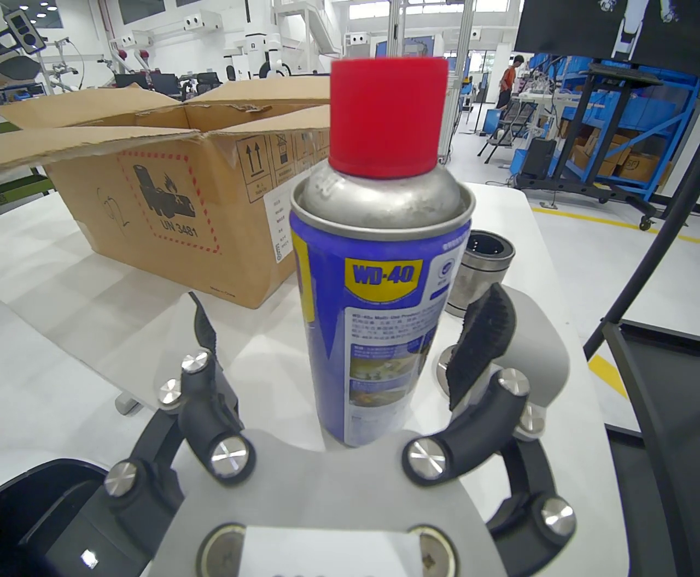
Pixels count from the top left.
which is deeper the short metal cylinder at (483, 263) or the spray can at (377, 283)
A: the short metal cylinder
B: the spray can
A

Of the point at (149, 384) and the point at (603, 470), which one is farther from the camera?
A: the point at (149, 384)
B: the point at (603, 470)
A

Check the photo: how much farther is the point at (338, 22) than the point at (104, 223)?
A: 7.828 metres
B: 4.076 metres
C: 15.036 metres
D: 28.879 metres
B

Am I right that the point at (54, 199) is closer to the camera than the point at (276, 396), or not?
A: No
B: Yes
A

